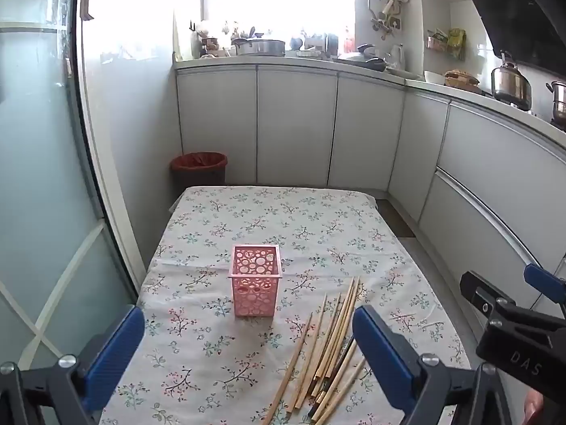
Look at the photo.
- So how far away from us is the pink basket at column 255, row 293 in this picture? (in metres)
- 0.372 metres
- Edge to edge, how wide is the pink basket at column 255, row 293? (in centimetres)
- 6.8 centimetres
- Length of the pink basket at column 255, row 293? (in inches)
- 4.7 inches
